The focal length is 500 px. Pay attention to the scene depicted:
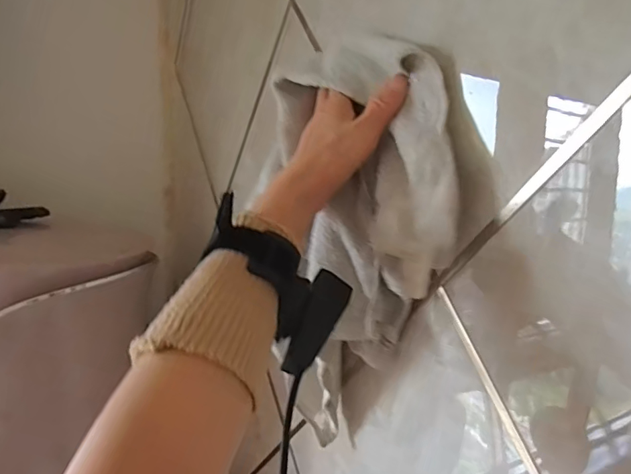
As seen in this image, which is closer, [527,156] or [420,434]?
[527,156]

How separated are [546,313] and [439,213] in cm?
9.3

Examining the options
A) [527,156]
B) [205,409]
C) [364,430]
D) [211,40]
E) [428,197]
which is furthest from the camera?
[211,40]

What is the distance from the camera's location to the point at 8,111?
1517mm

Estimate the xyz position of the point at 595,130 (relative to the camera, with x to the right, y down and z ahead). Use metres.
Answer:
(0.156, -0.058, 0.268)

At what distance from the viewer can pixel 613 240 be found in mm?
256

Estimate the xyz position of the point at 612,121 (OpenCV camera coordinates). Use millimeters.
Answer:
(160, -61, 259)

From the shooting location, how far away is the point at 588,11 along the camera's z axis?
0.276 metres

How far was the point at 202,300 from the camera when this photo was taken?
0.285m

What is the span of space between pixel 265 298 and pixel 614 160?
21.2 cm

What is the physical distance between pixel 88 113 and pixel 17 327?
1.221 meters

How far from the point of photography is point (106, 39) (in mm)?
1692

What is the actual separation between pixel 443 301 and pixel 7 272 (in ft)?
1.629

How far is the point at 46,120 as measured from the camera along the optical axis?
159.8 centimetres

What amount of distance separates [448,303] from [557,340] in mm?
92

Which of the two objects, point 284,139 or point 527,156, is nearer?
point 527,156

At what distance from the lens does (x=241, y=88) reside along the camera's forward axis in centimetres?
75.5

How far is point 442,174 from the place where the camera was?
1.117 feet

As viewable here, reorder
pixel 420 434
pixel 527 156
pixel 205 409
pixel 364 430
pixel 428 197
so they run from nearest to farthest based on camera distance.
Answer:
pixel 205 409
pixel 527 156
pixel 428 197
pixel 420 434
pixel 364 430

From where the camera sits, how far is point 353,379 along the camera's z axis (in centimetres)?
50.6

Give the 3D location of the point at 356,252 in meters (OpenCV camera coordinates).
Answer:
(0.035, 0.014, 0.405)

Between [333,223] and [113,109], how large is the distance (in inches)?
59.84
